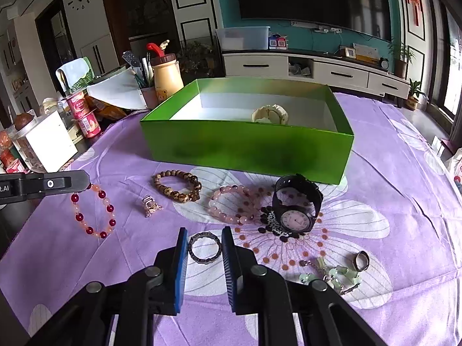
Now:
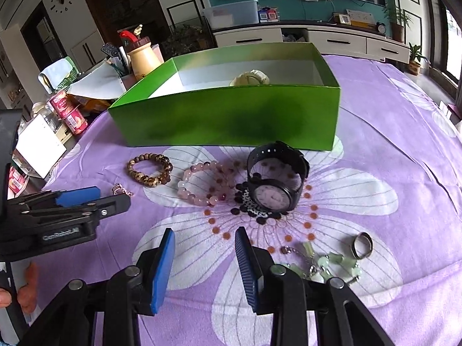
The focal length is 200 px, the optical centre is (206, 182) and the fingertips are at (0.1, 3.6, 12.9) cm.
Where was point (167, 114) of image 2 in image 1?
[194, 137]
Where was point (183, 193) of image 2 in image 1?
[214, 211]
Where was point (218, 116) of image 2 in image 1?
[242, 145]
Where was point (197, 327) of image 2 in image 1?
[232, 327]
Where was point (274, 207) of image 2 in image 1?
[295, 228]
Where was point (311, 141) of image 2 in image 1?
[322, 176]
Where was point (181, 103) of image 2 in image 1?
[209, 129]
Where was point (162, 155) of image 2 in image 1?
[191, 174]
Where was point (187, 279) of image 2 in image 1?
[221, 286]
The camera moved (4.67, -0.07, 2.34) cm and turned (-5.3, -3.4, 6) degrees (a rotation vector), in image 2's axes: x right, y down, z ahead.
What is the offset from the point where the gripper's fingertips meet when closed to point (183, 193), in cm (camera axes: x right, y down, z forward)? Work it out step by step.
Same point in image 1: (214, 211)
Lens distortion: small
Corrected for the turn = (214, 211) rotated by (5.3, 3.4, -6) degrees = (228, 191)
Parallax in x = 228 - 183 = 45 px
Pixels from centre = 228 - 206 = 22 px
Depth = (focal length * move right - pixels from centre * move ahead) / parallax = (200 * 4.67 - 22 * 2.34) / 45 = (934 - 51.48) / 45 = 882.52 / 45 = 19.6 cm
Right of the camera = (x - centre x) * depth / focal length = (183 - 206) * 19.6 / 200 = -2.3 cm
Down from the camera = (y - centre y) * depth / focal length = (193 - 182) * 19.6 / 200 = 1.1 cm
From the fingertips = (right, down, depth) - fingertips = (-2.3, 1.1, 19.6) - (0.1, 3.6, 12.9) = (-2.4, -2.5, 6.7) cm
Between the fingers? no
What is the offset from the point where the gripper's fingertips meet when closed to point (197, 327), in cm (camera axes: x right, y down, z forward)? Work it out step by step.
Same point in image 1: (232, 327)
Lens distortion: too large to triangulate
Depth by eye: about 11.4 cm
Right of the camera: about -0.6 cm
Down from the camera: about 10.3 cm
From the fingertips = (right, down, depth) - fingertips = (-0.6, 10.3, 11.4) - (0.1, 3.6, 12.9) = (-0.7, 6.7, -1.5) cm
Between the fingers? no
